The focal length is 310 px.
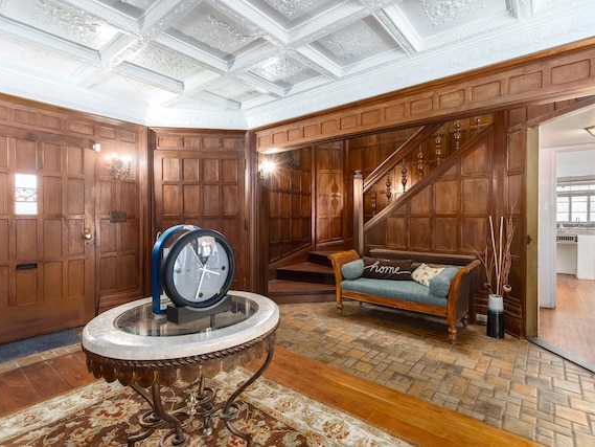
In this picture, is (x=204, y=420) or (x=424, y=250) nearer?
(x=204, y=420)

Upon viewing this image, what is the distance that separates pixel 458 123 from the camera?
17.8 feet

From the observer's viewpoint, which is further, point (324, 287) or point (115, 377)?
point (324, 287)

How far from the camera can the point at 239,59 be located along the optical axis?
309 cm

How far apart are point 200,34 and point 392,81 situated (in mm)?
1872

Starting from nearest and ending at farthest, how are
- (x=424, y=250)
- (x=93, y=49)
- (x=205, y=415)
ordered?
1. (x=205, y=415)
2. (x=93, y=49)
3. (x=424, y=250)

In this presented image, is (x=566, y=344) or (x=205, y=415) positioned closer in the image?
(x=205, y=415)

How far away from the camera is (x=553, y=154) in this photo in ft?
14.7

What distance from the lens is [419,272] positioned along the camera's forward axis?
12.9ft

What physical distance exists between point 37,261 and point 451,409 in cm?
443

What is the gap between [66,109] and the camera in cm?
386

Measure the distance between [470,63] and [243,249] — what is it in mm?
3608

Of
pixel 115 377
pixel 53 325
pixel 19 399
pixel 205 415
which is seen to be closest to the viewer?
pixel 115 377

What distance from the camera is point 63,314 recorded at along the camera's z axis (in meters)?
3.87

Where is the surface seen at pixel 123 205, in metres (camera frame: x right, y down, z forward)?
(-2.38, -0.24, 4.37)

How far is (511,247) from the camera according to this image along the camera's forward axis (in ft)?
12.0

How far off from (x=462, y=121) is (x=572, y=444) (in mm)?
5425

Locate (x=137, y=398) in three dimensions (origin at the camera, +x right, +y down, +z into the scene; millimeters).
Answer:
(-1164, 1276, 2314)

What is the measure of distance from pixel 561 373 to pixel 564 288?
4125mm

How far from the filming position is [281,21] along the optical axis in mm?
2518

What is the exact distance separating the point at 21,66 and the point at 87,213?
1.66 m

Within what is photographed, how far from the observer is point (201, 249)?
174 cm

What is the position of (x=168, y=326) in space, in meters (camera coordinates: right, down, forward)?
(-0.64, 0.52, 1.59)
